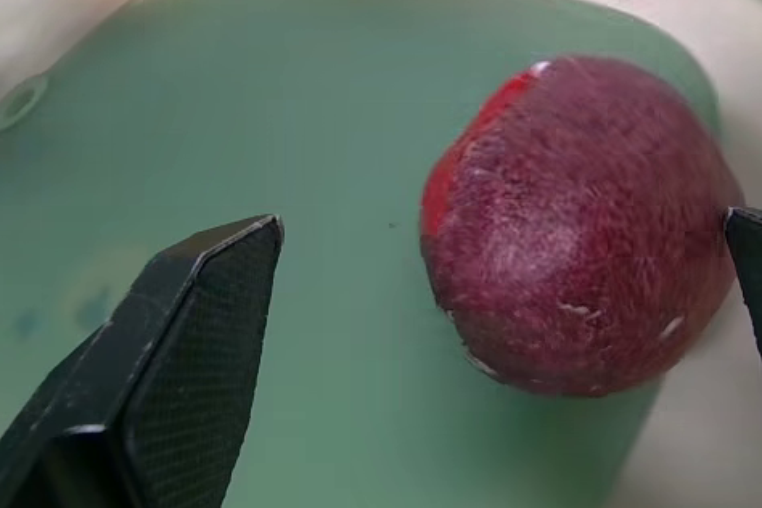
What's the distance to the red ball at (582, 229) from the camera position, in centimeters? 9.4
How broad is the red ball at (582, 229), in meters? 0.052
